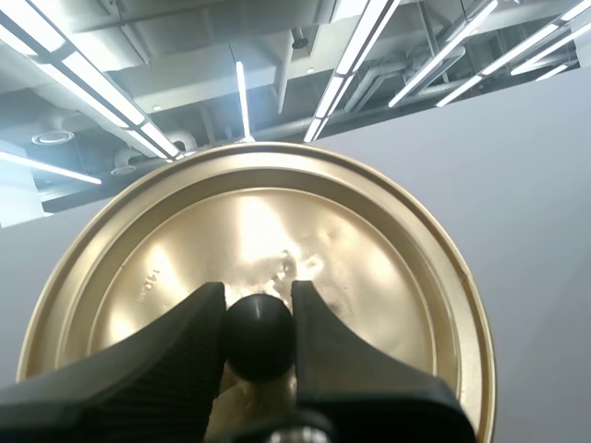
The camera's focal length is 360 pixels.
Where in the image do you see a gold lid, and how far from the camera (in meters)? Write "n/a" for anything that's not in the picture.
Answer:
column 259, row 268, 0.15 meters
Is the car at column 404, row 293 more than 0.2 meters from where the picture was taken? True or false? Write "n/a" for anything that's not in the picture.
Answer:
n/a
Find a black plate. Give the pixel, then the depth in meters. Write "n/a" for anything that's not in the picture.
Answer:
n/a
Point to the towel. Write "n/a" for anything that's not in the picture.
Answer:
n/a
